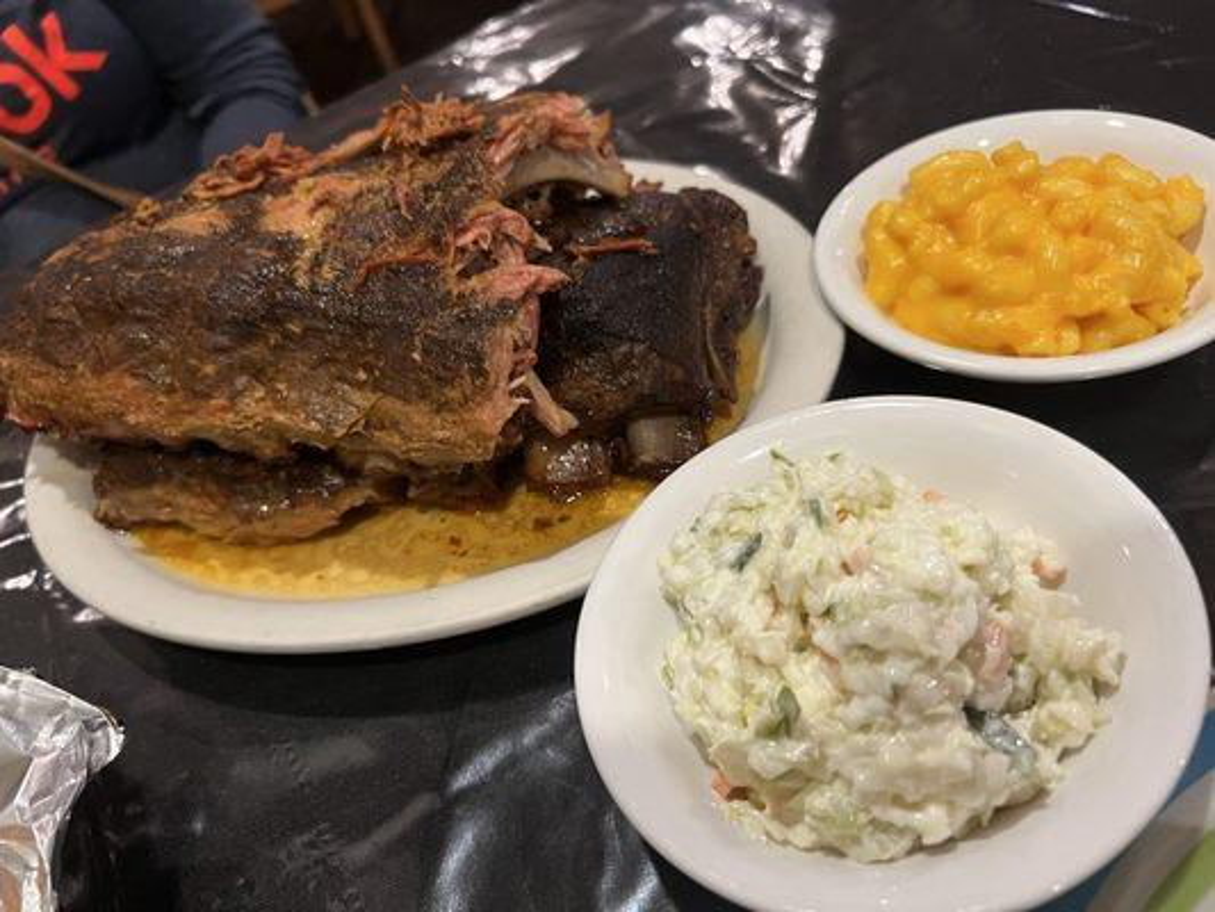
- Could you tell me the width of the creamy coleslaw? [cm]
= 11.0
- Report the depth value at the creamy coleslaw. [cm]
= 37.0
